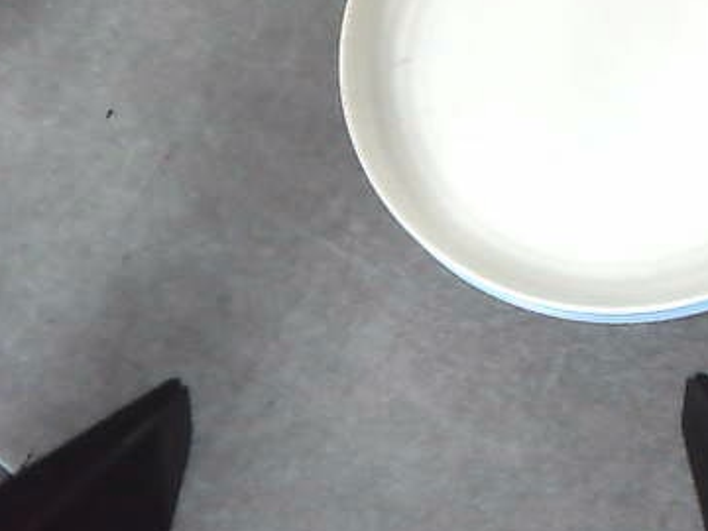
fingertip-to-white plate at (638, 44) distance (inches) = 9.7
